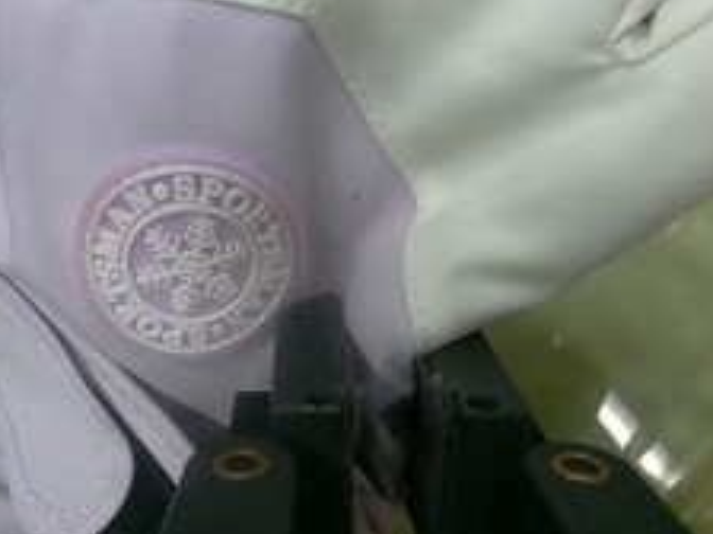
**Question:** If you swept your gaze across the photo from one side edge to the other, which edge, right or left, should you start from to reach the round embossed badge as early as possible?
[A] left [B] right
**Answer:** A

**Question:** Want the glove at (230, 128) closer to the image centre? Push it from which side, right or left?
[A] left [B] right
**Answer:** A

